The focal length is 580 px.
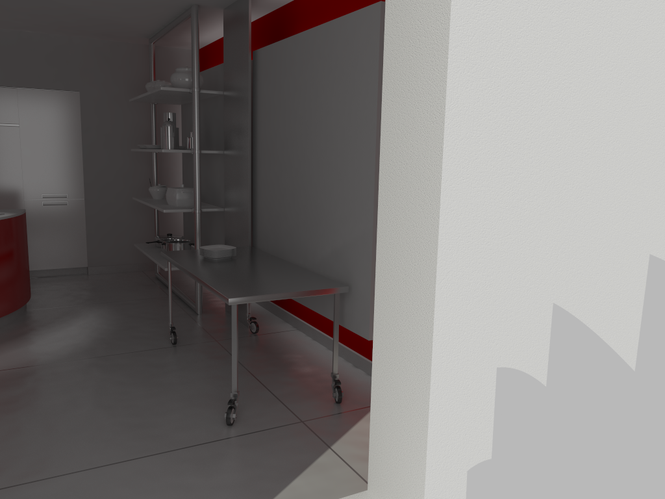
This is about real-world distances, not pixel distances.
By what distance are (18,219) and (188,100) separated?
6.32ft

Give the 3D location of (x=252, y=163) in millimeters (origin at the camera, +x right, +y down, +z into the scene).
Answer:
(-702, -754, 5044)

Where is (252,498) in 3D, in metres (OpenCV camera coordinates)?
(-0.33, 1.04, 2.40)

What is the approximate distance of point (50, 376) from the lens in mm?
3632

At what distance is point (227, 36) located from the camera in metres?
4.76

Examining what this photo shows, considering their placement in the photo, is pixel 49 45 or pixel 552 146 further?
pixel 49 45

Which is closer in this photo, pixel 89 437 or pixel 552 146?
pixel 552 146

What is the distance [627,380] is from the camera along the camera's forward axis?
6.81ft

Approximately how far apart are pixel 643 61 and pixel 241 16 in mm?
3332

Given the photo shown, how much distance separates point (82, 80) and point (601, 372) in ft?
19.9

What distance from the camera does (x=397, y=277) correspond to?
5.69 feet

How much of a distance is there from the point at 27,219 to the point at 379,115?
15.7ft

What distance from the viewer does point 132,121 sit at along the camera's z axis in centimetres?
658

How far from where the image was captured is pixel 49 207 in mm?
6301

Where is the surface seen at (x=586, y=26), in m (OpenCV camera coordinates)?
(0.75, -0.66, 1.70)

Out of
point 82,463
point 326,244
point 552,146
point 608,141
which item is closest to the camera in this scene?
point 552,146

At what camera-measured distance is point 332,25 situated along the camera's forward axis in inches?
133

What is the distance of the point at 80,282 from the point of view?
6.21 meters

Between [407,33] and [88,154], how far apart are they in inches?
222

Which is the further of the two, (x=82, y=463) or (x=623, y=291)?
(x=82, y=463)

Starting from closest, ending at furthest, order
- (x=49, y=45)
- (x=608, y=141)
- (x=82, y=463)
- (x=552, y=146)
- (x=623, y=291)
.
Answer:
(x=552, y=146), (x=608, y=141), (x=623, y=291), (x=82, y=463), (x=49, y=45)

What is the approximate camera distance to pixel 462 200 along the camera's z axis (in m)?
1.57

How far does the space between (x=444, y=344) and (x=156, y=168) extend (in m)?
5.34
